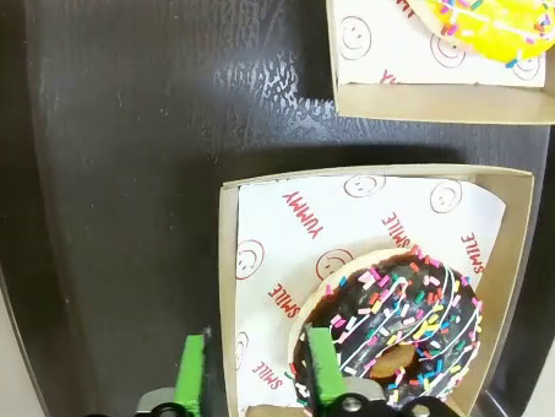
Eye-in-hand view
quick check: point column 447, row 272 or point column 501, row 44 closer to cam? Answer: point column 501, row 44
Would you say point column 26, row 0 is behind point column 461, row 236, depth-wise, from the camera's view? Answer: no
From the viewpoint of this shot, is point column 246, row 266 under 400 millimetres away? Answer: yes
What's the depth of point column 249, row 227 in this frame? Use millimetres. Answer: 187 millimetres
